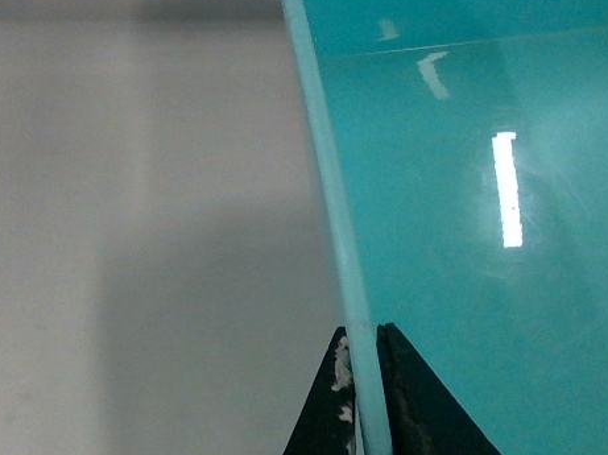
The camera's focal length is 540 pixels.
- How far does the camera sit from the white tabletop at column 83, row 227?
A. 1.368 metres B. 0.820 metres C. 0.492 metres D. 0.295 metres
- D.
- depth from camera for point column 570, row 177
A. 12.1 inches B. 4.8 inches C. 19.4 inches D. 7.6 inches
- D.
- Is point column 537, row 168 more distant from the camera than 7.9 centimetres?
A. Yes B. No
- A.
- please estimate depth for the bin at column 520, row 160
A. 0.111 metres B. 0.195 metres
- B.
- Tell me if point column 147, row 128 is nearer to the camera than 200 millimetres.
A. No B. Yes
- A.
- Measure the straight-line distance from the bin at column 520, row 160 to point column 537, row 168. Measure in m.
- 0.007 metres
